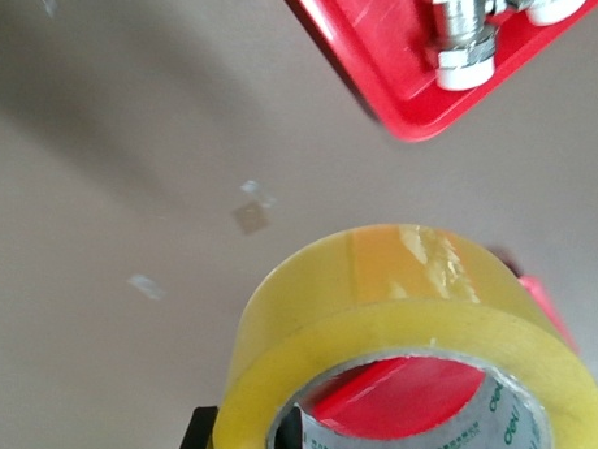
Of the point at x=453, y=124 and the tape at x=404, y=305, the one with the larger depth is the point at x=453, y=124.
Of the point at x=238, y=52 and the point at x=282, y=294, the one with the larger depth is the point at x=238, y=52.
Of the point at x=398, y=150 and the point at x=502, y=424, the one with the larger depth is the point at x=398, y=150.
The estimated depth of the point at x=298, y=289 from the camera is 14.0 centimetres.
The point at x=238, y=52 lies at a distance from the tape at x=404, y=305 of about 28.7 centimetres.
